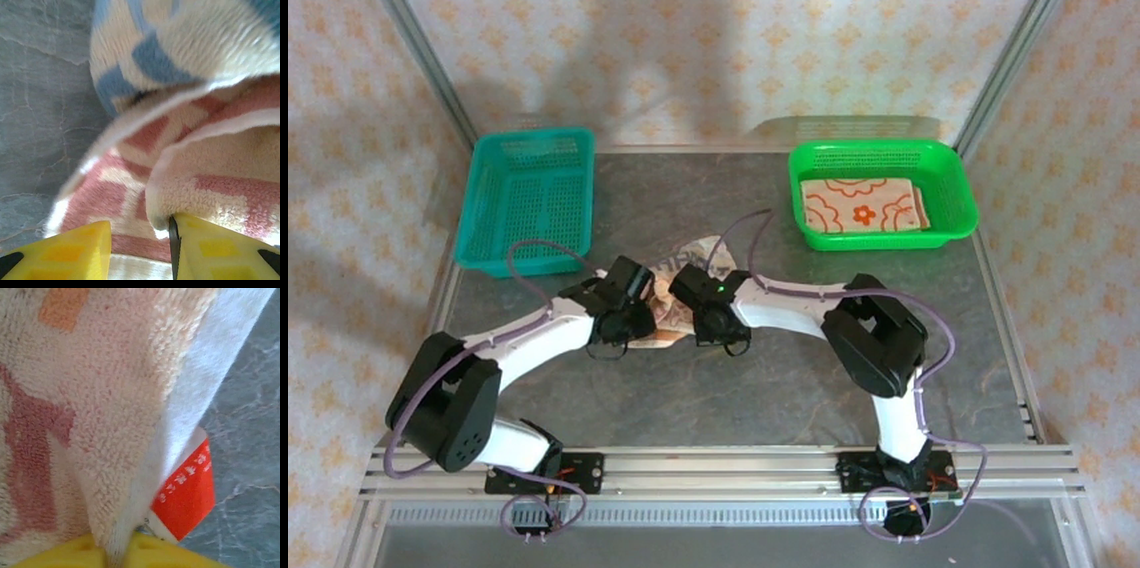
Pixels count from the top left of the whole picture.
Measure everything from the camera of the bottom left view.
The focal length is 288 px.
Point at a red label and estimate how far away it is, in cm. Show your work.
Position in the image: (185, 491)
Edges: (169, 476), (215, 503)
Apparent size = √((215 − 169)² + (503 − 476)²) = 53 px
Real size ≈ 1.7 cm
Distance from the camera = focal length × real size / apparent size = 288 × 1.7 / 53 = 9.2 cm
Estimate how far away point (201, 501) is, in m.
0.088
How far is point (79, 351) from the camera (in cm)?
8.2
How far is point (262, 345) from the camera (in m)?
0.079
